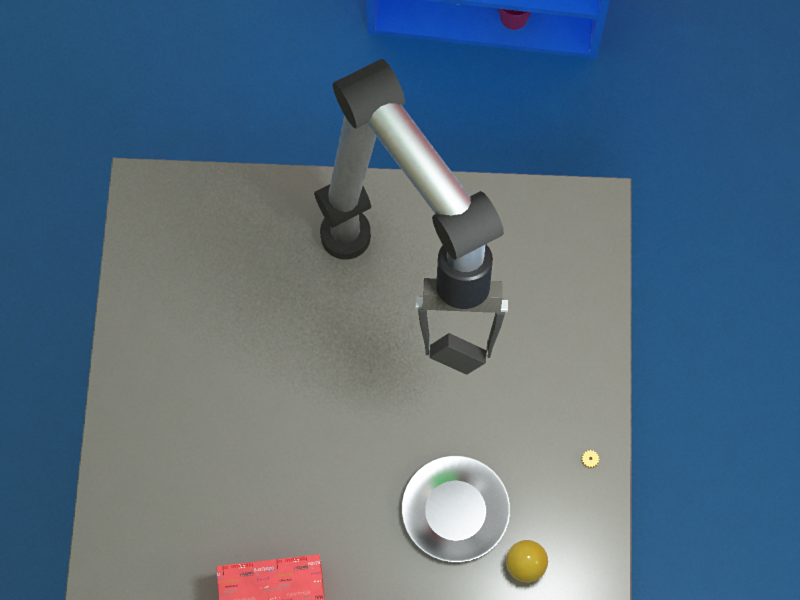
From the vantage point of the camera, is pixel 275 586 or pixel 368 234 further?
pixel 368 234

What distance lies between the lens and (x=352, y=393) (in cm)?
287.4

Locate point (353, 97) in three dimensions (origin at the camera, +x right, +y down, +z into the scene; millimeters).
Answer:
(-59, -255, 2187)

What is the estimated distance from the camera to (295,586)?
2704 millimetres

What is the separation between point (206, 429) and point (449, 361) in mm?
533

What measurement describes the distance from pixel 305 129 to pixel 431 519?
1297 mm

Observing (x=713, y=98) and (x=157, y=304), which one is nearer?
(x=157, y=304)

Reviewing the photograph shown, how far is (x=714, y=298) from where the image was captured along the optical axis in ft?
12.161

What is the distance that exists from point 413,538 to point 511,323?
40.5cm

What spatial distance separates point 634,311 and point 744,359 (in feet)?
0.825

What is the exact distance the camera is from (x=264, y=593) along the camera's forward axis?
8.858ft

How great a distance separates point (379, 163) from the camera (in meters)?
3.811

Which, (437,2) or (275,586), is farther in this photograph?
(437,2)

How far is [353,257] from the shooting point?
2.944m

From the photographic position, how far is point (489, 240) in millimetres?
2249

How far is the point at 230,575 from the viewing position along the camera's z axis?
8.889ft

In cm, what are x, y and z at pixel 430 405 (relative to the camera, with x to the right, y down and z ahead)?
(5.0, 17.4, 286.7)
